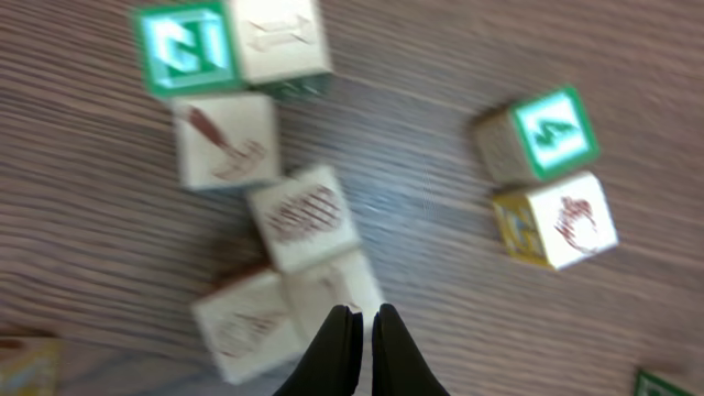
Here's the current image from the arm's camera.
the small pale cube at (226,122) width across ... 3.2 cm
range the green-faced cube at (539,143) to the small pale cube at (226,122) ... 11.5 cm
